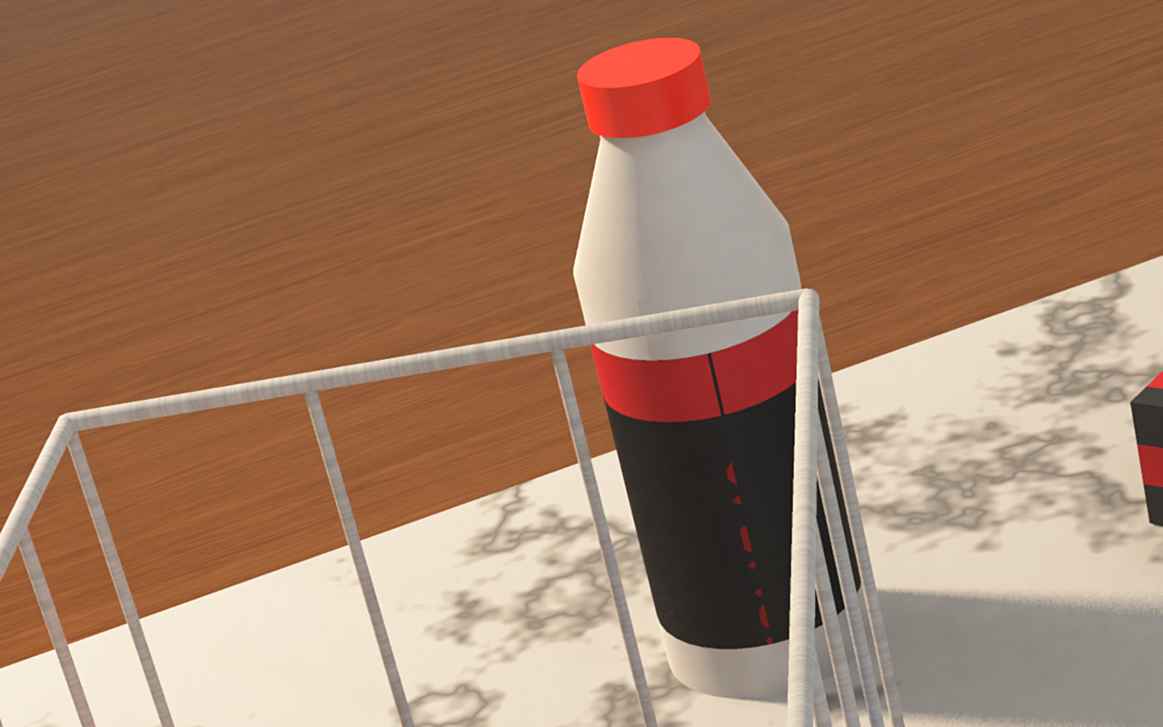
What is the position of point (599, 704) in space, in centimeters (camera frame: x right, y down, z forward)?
(0.5, 8.8, 77.3)

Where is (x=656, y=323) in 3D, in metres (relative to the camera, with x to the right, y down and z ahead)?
(0.017, -0.009, 0.678)

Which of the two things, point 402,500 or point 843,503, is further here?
point 402,500

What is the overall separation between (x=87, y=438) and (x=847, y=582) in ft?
6.579

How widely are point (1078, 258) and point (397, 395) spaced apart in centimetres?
58.2

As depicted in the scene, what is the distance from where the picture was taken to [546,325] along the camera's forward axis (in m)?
2.594

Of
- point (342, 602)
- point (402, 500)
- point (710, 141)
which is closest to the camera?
point (710, 141)

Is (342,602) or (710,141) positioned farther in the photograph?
(342,602)

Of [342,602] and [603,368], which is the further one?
[342,602]

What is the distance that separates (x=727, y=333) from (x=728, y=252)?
0.020m

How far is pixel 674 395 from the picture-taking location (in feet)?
2.372

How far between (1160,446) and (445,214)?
212.8cm

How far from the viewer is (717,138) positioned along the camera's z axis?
719mm

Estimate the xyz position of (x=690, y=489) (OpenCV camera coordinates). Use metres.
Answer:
(0.027, 0.031, 0.735)

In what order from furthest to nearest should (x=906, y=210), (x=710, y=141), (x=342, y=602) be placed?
(x=906, y=210)
(x=342, y=602)
(x=710, y=141)

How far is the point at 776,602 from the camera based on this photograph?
74.7 centimetres

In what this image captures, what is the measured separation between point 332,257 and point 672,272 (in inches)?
84.67

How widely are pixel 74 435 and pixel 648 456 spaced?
14.0 centimetres

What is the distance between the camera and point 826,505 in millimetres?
642

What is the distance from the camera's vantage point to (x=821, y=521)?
747 millimetres

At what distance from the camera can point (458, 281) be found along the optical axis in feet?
8.941

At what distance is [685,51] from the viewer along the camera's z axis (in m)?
0.714

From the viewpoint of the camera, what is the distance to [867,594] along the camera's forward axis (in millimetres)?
706
